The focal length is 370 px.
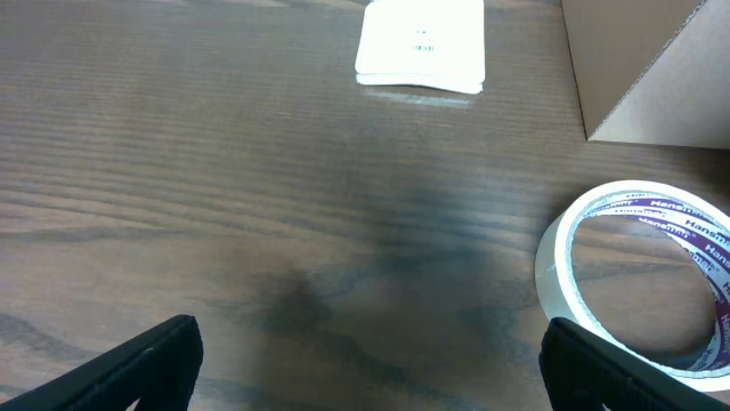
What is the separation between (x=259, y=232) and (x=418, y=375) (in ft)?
0.343

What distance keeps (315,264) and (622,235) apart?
0.157 metres

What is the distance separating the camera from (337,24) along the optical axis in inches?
10.30

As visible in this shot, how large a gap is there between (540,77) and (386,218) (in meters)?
0.141

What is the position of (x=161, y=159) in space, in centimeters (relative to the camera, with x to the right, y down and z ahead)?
(-12.1, -2.7, 21.6)

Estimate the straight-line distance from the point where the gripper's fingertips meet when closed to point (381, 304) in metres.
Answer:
0.083

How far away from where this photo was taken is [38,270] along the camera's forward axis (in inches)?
7.41

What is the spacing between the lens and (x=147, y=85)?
242mm

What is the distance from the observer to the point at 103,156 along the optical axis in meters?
0.218

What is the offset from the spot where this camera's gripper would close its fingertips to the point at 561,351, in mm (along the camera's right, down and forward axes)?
(46, 0, -9)

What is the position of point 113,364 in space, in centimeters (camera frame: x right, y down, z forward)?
(-4.6, 2.9, 6.7)

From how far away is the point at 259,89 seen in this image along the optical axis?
23.7 centimetres

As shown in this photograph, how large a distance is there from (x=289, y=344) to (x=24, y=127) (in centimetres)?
21.9

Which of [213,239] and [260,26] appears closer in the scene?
[213,239]

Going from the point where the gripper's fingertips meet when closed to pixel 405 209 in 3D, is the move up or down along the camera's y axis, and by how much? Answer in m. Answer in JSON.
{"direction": "up", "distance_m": 0.032}

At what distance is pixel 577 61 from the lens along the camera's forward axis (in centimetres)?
23.4

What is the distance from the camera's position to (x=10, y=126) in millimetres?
229

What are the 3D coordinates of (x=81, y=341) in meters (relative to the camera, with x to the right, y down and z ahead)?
(-0.135, 0.064, 0.172)

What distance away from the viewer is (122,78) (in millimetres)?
245

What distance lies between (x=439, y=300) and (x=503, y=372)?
0.134 ft

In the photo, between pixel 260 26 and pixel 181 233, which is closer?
pixel 181 233

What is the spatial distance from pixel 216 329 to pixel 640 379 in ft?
0.540

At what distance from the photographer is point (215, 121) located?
22.7 centimetres

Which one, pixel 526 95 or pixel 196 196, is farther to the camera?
pixel 526 95

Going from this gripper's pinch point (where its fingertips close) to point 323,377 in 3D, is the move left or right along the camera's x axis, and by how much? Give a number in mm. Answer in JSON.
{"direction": "left", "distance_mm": 19}

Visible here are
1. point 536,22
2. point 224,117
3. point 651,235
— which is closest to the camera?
point 651,235

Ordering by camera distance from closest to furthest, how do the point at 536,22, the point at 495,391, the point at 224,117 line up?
the point at 495,391 < the point at 224,117 < the point at 536,22
